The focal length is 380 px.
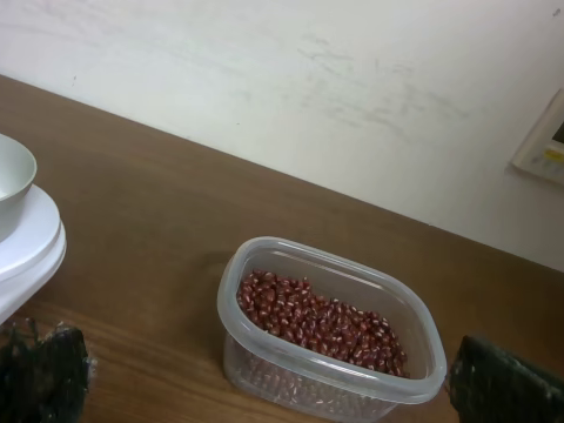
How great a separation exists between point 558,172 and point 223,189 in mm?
504

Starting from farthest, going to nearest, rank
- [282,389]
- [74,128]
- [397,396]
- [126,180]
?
[74,128] → [126,180] → [282,389] → [397,396]

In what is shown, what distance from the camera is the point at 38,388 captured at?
7.3 centimetres

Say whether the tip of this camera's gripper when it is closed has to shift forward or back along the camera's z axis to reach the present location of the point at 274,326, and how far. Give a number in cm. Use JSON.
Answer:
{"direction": "forward", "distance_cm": 16.6}

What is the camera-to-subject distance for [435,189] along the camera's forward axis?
62.4 cm

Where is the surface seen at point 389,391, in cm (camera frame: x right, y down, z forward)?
(6.4, 10.7, 22.7)

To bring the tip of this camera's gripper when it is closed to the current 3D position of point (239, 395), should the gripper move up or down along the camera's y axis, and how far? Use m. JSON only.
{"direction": "down", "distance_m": 0.096}

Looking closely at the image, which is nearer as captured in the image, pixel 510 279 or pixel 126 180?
pixel 126 180

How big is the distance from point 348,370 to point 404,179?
1.476 ft

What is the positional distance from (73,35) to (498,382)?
2.180 ft

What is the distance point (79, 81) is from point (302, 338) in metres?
0.545

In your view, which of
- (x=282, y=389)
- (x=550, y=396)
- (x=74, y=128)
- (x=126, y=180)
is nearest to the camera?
(x=550, y=396)

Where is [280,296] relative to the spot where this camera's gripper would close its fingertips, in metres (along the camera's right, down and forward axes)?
(0.000, 0.029, 0.192)

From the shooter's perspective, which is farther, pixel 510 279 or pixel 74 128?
pixel 510 279

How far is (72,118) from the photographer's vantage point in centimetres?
54.3

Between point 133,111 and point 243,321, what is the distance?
1.594ft

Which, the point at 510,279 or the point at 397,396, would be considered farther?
the point at 510,279

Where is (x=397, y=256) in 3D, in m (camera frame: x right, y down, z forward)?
(0.157, 0.061, 0.520)

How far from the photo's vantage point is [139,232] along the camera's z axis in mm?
382

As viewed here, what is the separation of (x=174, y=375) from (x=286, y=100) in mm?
429

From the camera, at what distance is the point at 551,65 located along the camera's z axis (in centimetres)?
52.4

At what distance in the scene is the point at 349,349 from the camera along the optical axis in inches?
11.08

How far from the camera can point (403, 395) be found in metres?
0.229

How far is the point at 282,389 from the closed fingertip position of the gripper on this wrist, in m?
0.185

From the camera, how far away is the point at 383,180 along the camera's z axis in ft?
2.047

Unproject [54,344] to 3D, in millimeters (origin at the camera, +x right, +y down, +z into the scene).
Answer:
(-48, 28, 80)

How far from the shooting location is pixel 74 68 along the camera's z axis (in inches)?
22.76
